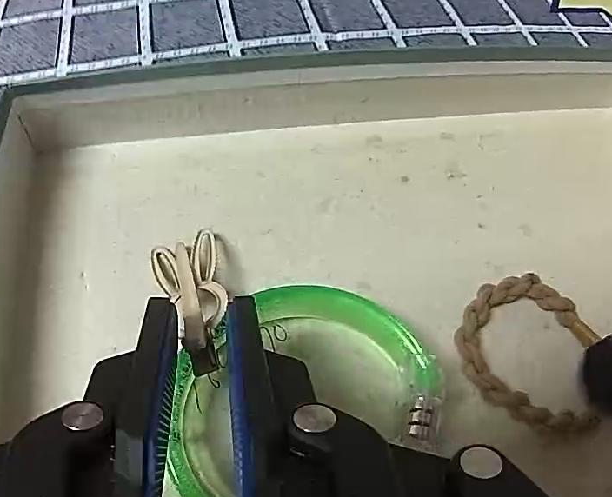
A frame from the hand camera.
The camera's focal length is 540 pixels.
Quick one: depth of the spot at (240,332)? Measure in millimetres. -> Approximately 110 mm.
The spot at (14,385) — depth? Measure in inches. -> Approximately 5 in.
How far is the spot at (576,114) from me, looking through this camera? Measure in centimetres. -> Approximately 23 cm.
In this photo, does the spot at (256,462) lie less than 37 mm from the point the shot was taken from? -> No.
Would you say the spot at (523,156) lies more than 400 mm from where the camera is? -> No.
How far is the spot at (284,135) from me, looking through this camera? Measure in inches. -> Approximately 8 in.
